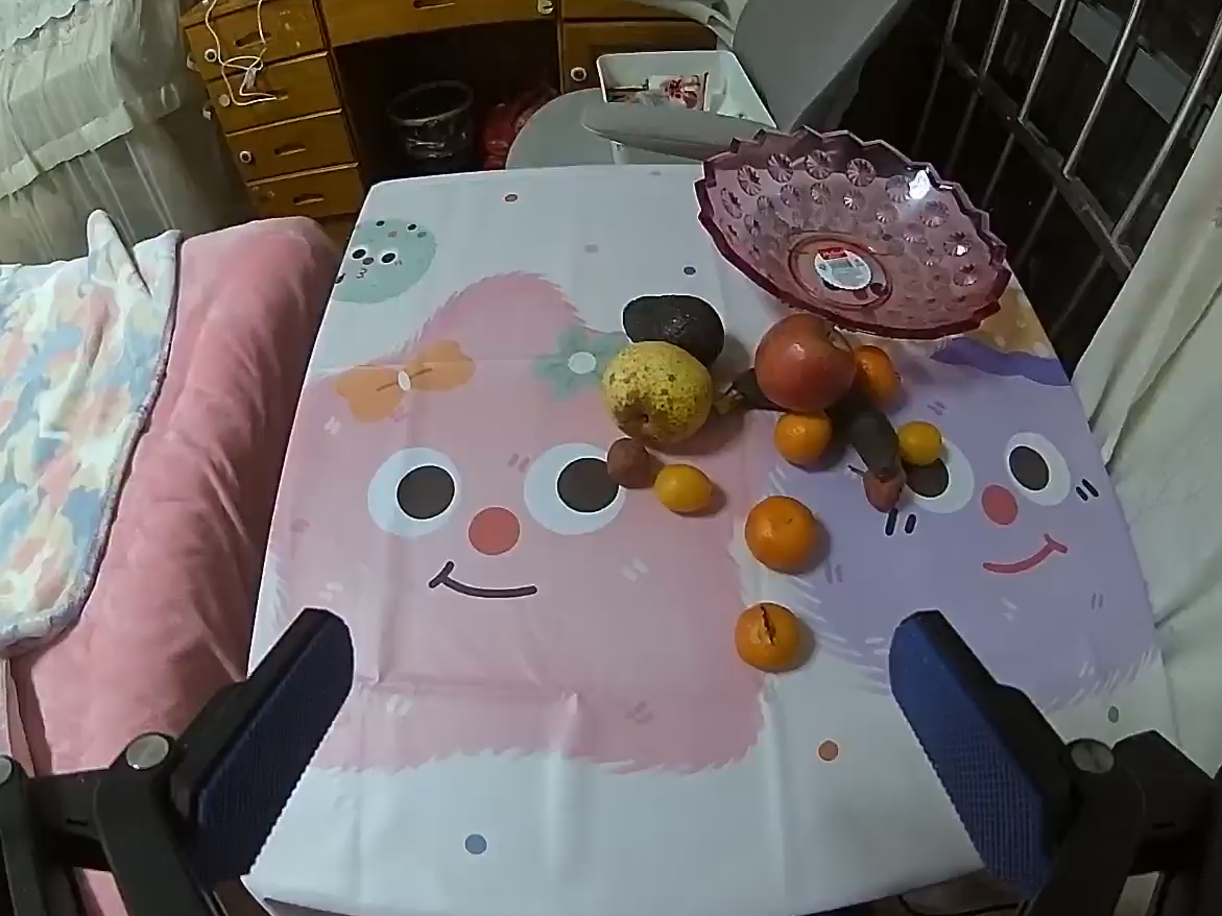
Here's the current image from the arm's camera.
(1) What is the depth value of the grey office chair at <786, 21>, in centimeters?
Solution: 78.5 cm or so.
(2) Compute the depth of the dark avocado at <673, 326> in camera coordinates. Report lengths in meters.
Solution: 0.443 m or so.
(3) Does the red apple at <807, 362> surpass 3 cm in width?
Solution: yes
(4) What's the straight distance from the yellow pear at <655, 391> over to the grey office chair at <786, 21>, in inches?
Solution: They're about 29.0 in apart.
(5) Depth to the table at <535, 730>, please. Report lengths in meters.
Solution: It's about 0.347 m away.
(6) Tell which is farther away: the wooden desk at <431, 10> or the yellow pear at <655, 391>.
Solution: It would be the wooden desk.
